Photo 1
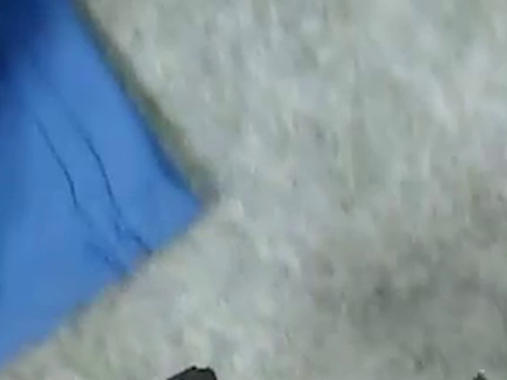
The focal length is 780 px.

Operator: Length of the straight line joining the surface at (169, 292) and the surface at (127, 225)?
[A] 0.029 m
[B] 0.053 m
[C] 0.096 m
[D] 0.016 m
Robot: [D]
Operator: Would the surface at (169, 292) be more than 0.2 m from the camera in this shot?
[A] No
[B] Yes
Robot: [A]
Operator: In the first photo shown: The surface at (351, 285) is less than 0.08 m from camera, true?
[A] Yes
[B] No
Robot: [B]
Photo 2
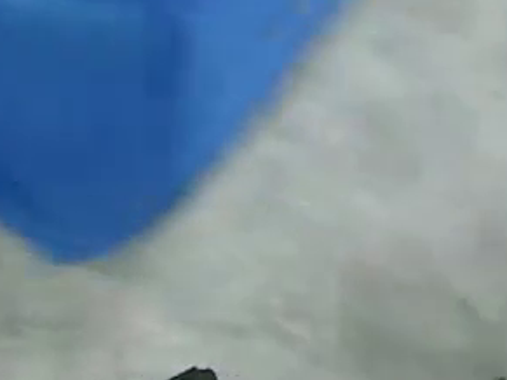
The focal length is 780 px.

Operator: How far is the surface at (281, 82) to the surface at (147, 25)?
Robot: 0.028 m
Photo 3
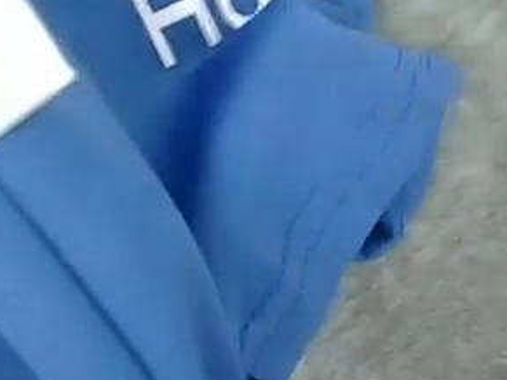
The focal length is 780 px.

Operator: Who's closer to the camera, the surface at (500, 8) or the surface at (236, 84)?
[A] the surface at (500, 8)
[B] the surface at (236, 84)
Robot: [B]
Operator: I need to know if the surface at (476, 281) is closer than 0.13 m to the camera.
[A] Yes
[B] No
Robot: [B]
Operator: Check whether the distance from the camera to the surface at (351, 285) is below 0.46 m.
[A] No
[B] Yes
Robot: [B]
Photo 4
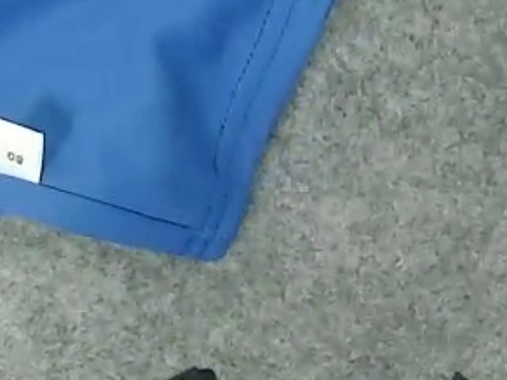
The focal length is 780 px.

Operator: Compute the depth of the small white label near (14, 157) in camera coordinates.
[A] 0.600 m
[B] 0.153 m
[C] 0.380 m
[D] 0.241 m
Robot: [D]
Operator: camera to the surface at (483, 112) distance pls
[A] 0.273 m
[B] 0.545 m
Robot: [A]
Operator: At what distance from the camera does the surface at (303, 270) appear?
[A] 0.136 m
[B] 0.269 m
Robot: [B]
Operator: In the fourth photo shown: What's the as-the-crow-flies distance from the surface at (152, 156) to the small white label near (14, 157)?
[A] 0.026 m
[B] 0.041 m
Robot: [B]
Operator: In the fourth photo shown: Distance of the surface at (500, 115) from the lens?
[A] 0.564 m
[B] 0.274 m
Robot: [B]
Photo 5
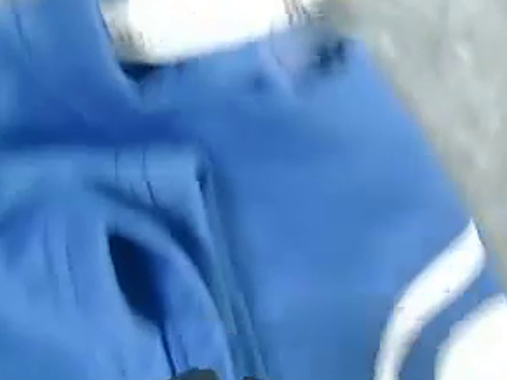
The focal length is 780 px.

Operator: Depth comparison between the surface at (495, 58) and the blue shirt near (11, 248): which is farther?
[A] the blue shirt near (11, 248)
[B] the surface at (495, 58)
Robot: [B]
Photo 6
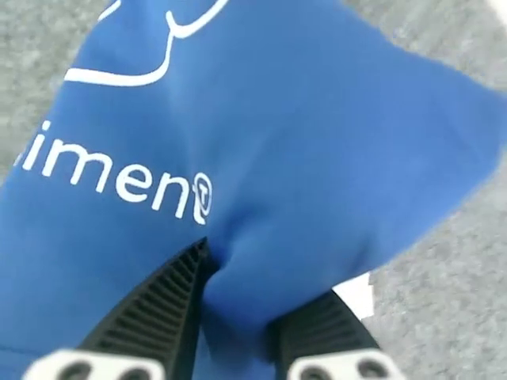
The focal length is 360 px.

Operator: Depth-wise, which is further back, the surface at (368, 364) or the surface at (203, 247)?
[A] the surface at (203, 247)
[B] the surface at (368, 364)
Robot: [A]
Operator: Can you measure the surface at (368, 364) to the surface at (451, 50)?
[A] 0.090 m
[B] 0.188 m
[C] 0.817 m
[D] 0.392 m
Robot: [B]
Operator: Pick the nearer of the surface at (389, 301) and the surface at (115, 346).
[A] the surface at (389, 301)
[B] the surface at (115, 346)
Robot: [B]
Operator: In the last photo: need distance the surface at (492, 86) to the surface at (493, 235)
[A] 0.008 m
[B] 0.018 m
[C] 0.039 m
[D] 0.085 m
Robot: [D]
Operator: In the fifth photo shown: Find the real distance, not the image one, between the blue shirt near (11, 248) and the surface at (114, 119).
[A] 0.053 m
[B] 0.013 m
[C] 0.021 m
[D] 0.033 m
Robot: [D]
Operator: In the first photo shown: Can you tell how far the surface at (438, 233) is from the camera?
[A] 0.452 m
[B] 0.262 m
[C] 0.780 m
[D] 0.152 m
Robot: [D]
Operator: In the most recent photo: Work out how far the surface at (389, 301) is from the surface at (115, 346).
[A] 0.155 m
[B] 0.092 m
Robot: [A]
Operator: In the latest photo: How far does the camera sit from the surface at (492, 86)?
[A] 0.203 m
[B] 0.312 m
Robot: [A]
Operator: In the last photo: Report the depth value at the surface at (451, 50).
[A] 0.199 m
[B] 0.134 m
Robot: [A]
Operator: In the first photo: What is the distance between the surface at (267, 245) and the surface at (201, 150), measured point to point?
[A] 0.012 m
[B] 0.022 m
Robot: [B]
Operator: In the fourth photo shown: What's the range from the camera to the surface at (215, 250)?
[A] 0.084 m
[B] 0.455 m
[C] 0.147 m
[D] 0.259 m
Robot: [D]
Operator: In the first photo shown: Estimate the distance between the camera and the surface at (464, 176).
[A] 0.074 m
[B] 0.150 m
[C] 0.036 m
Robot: [B]
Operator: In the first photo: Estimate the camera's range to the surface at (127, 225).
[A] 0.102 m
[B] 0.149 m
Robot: [B]
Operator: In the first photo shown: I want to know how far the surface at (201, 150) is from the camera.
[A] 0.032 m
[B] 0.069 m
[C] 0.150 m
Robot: [C]
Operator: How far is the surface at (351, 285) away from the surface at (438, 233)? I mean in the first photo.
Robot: 0.020 m
